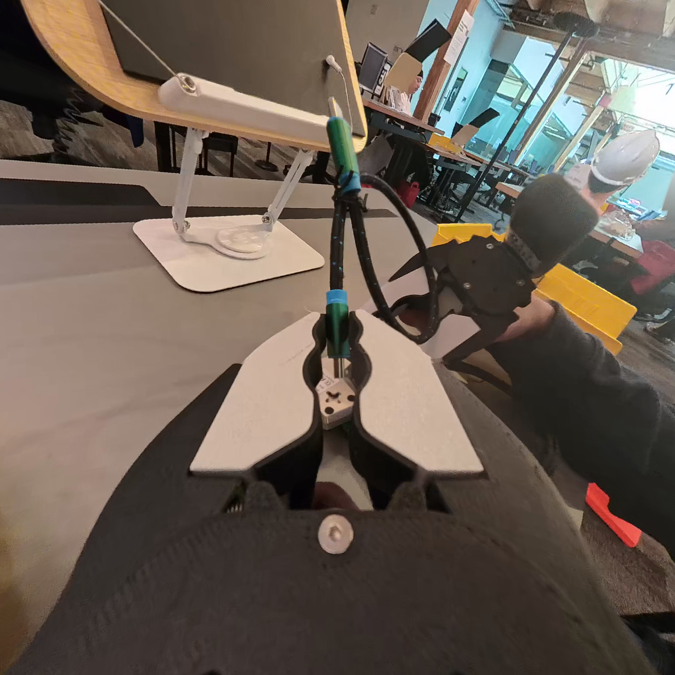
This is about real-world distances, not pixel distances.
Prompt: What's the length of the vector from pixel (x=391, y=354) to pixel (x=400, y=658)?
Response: ~7.2 cm.

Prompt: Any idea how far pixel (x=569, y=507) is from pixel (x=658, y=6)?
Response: ~727.2 cm.

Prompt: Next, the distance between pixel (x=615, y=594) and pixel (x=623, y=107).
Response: ~744.7 cm.

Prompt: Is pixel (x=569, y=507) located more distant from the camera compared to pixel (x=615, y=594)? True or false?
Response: False.

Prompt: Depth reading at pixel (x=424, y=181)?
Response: ~349.8 cm.

